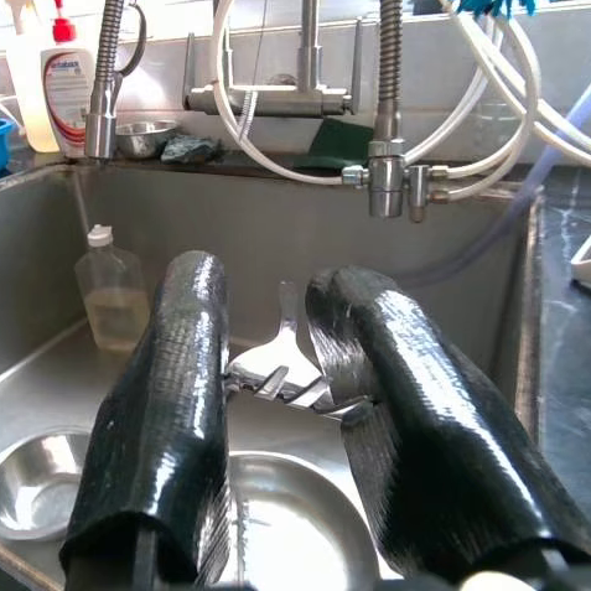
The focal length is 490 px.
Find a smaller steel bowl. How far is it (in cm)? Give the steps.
Pixel: (36, 492)
Edges: (14, 539), (37, 437)
Size in pixels = √((37 − 14)² + (539 − 437)²) = 105 px
Actual size ≈ 9.7 cm
Distance from the camera = focal length × actual size / size in pixels = 490 × 9.7 / 105 = 45.3 cm
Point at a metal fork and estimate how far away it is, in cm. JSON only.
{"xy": [283, 374], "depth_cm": 8.9}
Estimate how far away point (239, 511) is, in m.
0.418
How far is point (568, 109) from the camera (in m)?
0.399
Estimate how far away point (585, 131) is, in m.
0.390
